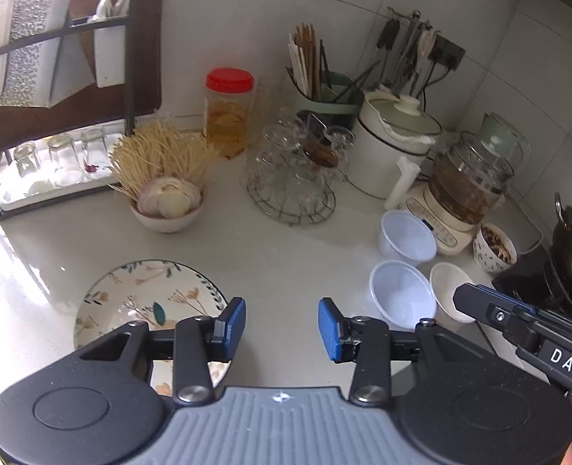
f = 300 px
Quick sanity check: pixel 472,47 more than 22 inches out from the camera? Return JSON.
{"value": true}
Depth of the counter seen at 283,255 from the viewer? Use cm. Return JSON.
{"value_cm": 47.1}
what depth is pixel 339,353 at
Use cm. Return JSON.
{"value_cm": 10.2}
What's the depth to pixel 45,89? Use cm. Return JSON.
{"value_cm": 28.3}
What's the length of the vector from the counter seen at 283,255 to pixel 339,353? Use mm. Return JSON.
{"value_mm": 370}
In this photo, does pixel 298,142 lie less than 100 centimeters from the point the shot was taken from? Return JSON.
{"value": true}
